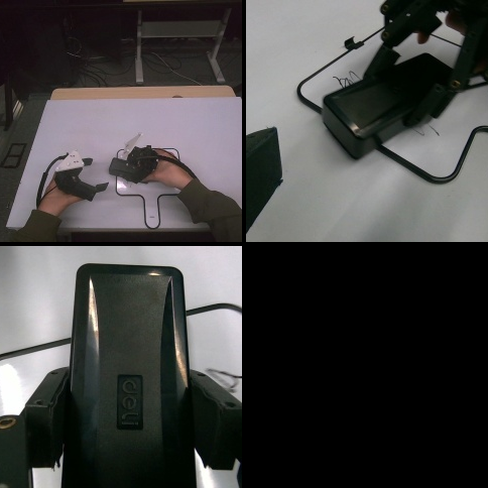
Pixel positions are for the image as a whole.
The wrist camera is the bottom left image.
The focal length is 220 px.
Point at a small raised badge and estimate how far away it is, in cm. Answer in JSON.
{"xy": [129, 401], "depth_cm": 7.7}
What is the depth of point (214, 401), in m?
0.065
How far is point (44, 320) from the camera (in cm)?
12.9
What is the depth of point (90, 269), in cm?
8.9
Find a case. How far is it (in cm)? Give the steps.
Location: (126, 377)
Endpoints: (70, 375), (188, 375)
Size in pixels = 188 - 70 = 118 px
Physical size ≈ 4.3 cm
Depth = focal length · physical size / size in pixels = 220 · 4.3 / 118 = 8.0 cm
